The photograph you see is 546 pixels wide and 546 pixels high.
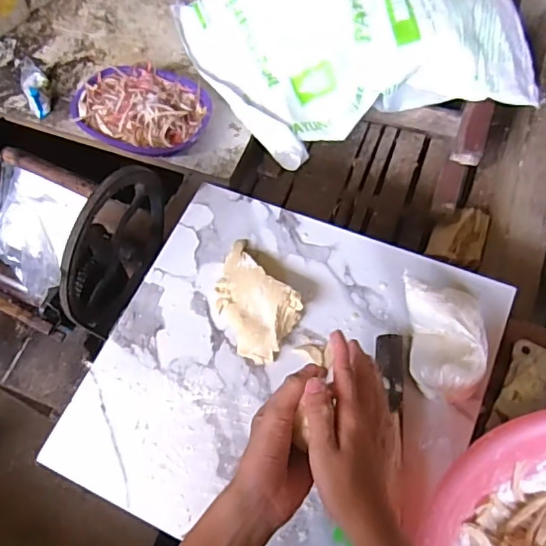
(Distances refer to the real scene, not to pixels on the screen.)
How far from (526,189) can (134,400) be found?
2.990 feet

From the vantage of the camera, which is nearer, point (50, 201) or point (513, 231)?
point (50, 201)

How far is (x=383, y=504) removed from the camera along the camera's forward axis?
0.424 m

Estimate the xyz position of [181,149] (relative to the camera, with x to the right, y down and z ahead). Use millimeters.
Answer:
(-198, -258, 1133)

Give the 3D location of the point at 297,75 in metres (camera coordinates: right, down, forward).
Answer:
(0.046, -0.419, 1.185)

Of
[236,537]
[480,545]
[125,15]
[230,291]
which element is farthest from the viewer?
[125,15]

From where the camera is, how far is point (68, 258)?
689mm

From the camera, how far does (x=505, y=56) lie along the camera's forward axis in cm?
119.6

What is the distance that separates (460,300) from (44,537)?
1.338m

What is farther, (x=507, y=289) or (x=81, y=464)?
(x=507, y=289)

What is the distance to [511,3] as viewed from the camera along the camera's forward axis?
1243mm

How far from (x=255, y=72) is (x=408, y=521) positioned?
944 millimetres

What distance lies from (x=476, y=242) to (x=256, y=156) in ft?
1.813

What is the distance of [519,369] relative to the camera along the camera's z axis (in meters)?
0.746

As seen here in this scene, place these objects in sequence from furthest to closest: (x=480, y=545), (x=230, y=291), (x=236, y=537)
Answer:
(x=230, y=291), (x=480, y=545), (x=236, y=537)

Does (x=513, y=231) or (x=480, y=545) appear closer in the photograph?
(x=480, y=545)

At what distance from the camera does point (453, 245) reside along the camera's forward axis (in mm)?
1258

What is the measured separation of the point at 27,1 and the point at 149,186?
88.6 centimetres

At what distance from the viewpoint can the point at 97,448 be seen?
66.3 centimetres

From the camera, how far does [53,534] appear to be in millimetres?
1421

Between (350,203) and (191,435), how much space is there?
2.727 ft

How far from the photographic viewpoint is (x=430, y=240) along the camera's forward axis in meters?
1.284

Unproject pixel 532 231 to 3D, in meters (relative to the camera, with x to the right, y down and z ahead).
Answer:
(0.507, -0.079, 1.131)
